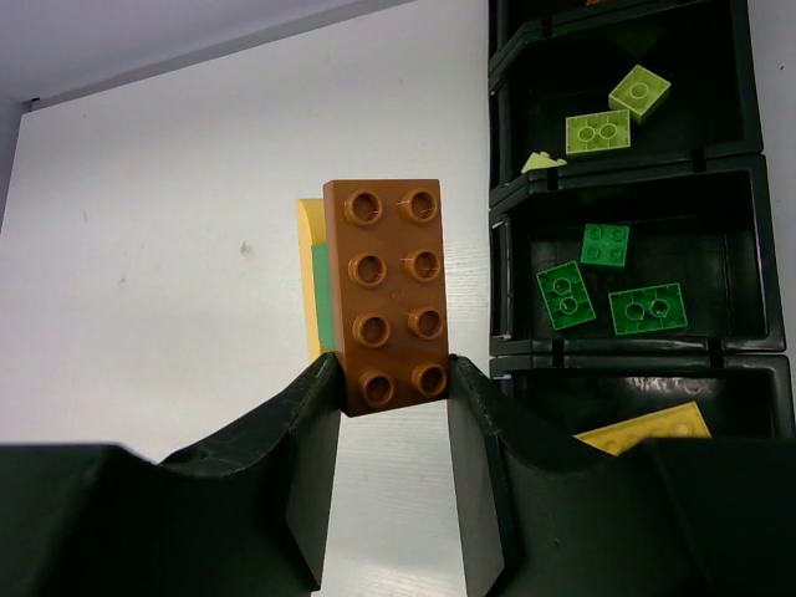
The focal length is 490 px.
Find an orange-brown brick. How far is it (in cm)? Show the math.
Pixel: (387, 291)
Edge pixels: (381, 181), (393, 409)
Apparent size = sqrt((393 - 381)^2 + (409 - 181)^2) = 228 px
Physical size ≈ 6.1 cm
Distance = focal length * physical size / apparent size = 490 * 6.1 / 228 = 13.1 cm
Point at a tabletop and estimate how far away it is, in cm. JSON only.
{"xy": [162, 249], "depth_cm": 59.0}
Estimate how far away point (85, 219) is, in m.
0.66
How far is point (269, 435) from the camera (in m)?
0.08
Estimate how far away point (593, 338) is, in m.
0.31
